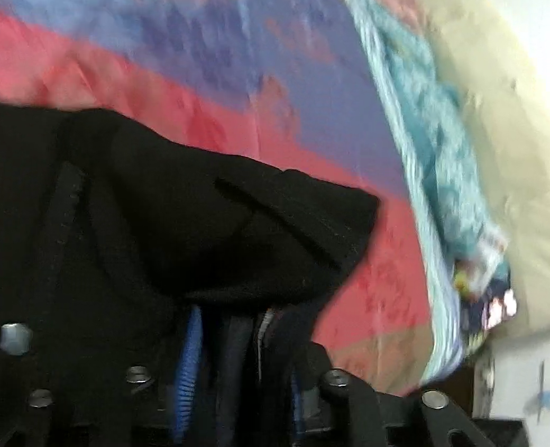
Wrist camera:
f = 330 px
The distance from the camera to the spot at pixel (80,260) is 158 millimeters.
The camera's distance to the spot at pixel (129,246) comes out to 165 millimeters.
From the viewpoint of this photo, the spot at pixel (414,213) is 636 millimeters away.
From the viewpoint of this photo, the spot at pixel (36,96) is 174 millimeters away.
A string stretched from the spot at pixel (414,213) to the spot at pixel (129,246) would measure 600 millimeters.
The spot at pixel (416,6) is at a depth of 1168 millimeters.
